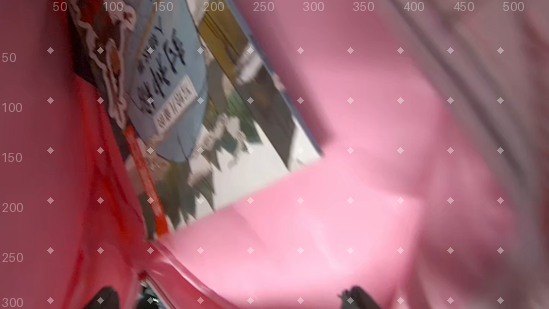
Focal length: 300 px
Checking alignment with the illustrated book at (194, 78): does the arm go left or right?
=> Left.
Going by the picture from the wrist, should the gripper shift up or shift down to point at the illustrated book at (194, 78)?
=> Up.
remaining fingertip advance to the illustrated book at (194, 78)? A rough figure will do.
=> 98 mm.
